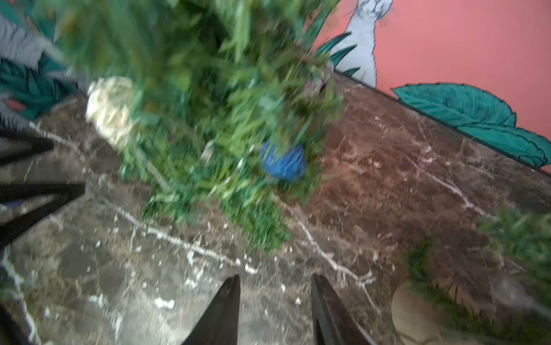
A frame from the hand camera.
What's the distance between the gripper's fingertips and the blue ball at <285, 168> (meters)? Just the number.
0.065
